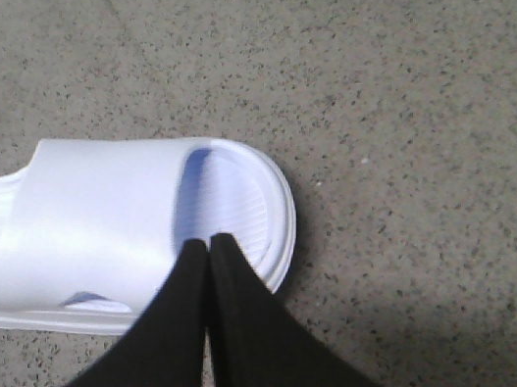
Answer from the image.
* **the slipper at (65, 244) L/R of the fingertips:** left
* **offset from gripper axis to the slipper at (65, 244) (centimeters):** left by 6.1; down by 4.2
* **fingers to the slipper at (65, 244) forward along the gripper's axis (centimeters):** 8.0
